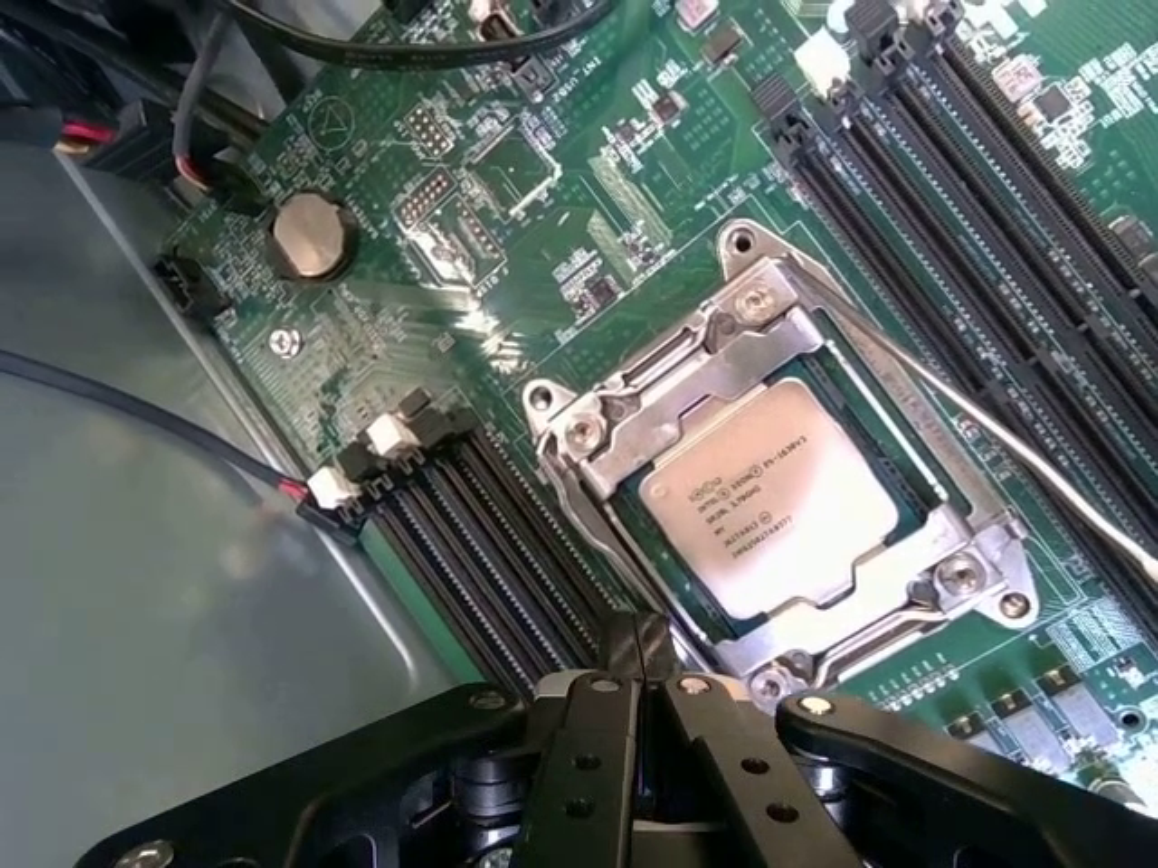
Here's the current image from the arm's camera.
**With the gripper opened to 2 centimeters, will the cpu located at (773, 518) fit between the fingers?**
No

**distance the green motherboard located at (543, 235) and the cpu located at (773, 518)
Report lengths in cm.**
Approximately 8.1 centimeters.

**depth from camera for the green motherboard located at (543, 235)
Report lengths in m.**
0.162 meters, roughly.

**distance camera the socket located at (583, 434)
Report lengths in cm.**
Around 16.0 centimeters.

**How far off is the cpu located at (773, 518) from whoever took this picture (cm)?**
The depth is 14.9 centimeters.

